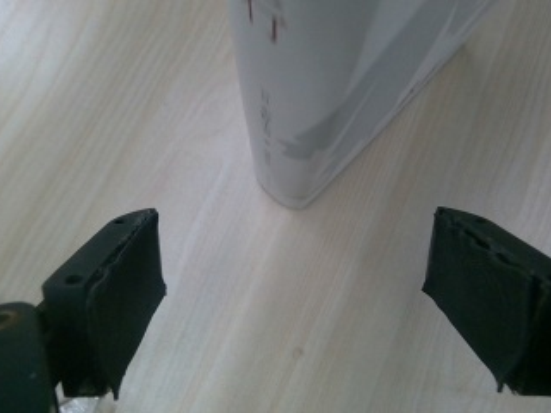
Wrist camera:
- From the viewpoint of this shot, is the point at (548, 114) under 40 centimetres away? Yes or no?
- yes
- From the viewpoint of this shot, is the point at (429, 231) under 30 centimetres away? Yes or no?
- yes
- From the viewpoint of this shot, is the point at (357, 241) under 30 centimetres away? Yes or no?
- yes
